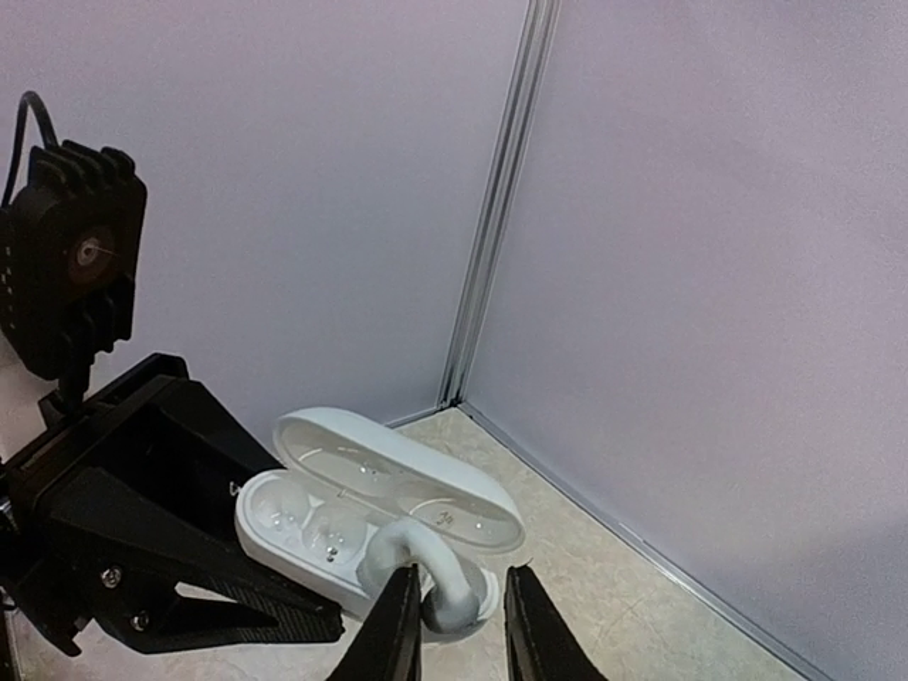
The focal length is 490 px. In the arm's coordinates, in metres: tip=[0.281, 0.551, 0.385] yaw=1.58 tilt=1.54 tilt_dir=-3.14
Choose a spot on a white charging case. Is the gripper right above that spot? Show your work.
White charging case: pixel (358, 475)
Going straight down, the gripper lands at: (461, 588)
Error right in the image: about -0.026 m
Error up in the image: about 0.026 m
Image right, in the arm's axes = (cos(yaw), sin(yaw)) = (cos(1.58), sin(1.58)) = (-0.009, 1.000)
Image up, in the arm's axes = (-sin(yaw), cos(yaw)) = (-1.000, -0.009)
Move = error right * image right + error up * image up = -0.026 * (-0.009, 1.000) + 0.026 * (-1.000, -0.009) = (-0.026, -0.026) m
Target = tip + move = (0.281, 0.551) + (-0.026, -0.026) = (0.255, 0.525) m
Distance to move = sqrt((-0.026)^2 + (-0.026)^2) = 0.037 m
Lined up (within 0.02 m)? 0.037 >= 0.02, so no
